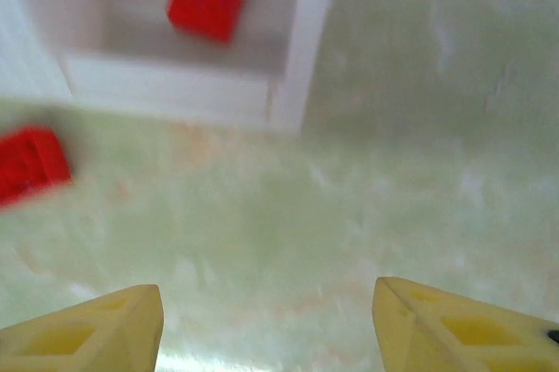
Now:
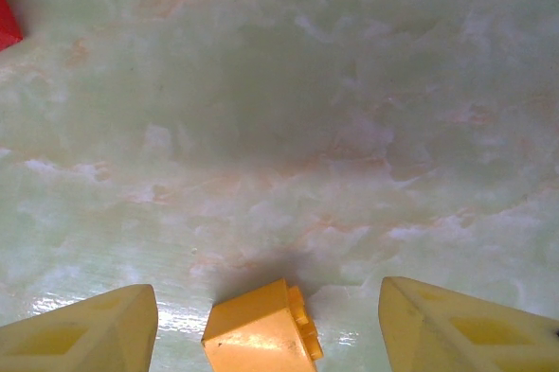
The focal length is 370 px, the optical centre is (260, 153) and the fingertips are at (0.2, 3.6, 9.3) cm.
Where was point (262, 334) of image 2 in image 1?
out of view
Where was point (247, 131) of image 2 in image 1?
[264, 268]
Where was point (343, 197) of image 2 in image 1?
[348, 331]
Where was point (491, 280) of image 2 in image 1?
out of view
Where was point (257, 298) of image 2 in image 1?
out of view
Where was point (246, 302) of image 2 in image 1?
out of view
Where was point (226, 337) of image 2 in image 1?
out of view
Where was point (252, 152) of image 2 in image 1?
[268, 288]
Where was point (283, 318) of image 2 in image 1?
out of view
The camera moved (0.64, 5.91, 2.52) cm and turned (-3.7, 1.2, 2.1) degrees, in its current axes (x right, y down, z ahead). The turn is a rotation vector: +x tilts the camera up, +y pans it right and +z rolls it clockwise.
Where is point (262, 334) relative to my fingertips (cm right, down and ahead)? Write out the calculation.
Match in image 1: out of view, so can't triangulate
Estimated depth: about 14.6 cm
Right of the camera = (x - centre x) * depth / focal length = (262 - 260) * 14.6 / 370 = 0.1 cm
Down from the camera = (y - centre y) * depth / focal length = (334 - 153) * 14.6 / 370 = 7.1 cm
From the fingertips = (right, down, depth) - fingertips = (0.1, 7.1, 14.6) - (0.2, 3.6, 9.3) = (-0.1, 3.5, 5.3) cm
Between the fingers? no
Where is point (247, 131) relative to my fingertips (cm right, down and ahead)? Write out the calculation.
Match in image 1: (264, 268)
Lens distortion: small
Corrected for the turn = (264, 268) rotated by (3.7, -1.2, -2.1) degrees = (260, 242)
Disparity in y = 242 - 131 = 111 px
Pixels from centre = 242 - 153 = 89 px
Depth = (focal length * move down - pixels from centre * move ahead) / disparity = (370 * 5.91 - 89 * 2.52) / 111 = (2186.7 - 224.28) / 111 = 1962.42 / 111 = 17.7 cm
Right of the camera = (x - centre x) * depth / focal length = (247 - 260) * 17.7 / 370 = -0.6 cm
Down from the camera = (y - centre y) * depth / focal length = (131 - 153) * 17.7 / 370 = -1.1 cm
From the fingertips = (right, down, depth) - fingertips = (-0.6, -1.1, 17.7) - (0.2, 3.6, 9.3) = (-0.8, -4.7, 8.4) cm
Between the fingers? no
